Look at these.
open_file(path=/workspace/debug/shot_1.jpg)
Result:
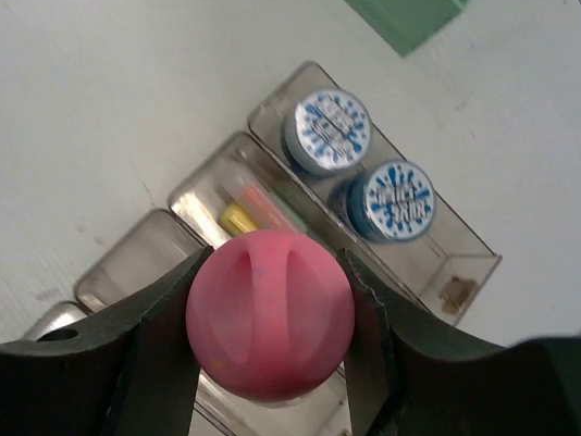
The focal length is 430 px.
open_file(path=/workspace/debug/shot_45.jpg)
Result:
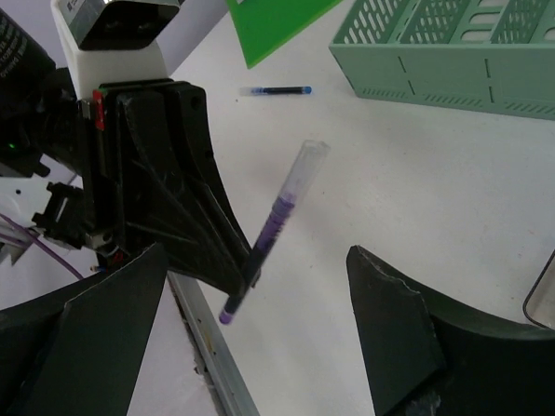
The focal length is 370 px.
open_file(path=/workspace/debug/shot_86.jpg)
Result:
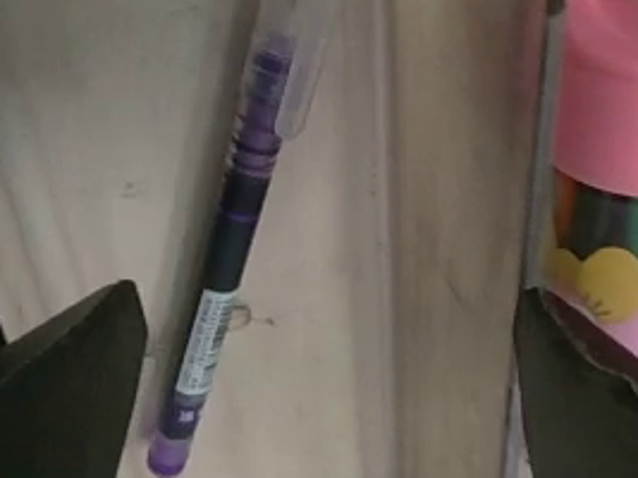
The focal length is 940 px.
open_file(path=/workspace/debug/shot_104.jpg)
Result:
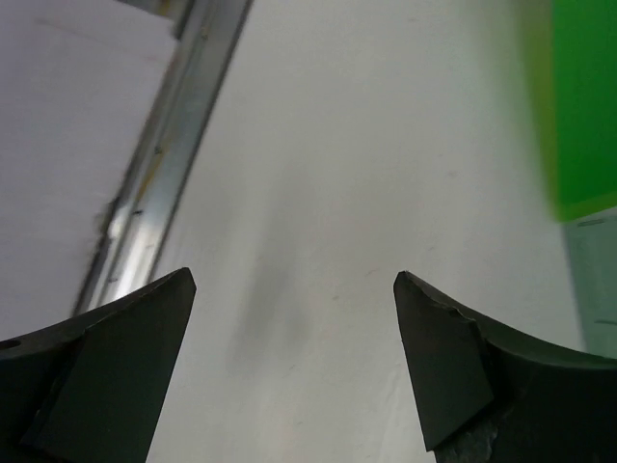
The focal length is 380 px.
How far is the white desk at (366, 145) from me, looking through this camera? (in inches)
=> 12.6 in
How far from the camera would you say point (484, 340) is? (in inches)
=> 3.2 in
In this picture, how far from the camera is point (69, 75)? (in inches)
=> 10.5 in
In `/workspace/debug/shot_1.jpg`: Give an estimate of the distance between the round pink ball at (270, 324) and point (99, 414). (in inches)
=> 1.6 in
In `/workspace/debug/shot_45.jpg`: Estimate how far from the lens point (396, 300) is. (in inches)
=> 3.6 in
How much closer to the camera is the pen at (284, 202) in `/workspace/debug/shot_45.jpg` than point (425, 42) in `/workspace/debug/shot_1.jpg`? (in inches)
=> 9.9 in
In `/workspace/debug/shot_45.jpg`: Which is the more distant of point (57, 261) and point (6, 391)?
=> Point (57, 261)
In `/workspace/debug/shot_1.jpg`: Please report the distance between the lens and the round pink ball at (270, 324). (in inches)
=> 3.7 in
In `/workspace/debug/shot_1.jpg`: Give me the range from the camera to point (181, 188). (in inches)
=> 13.5 in
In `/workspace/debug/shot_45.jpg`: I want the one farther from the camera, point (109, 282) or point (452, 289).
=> Point (452, 289)
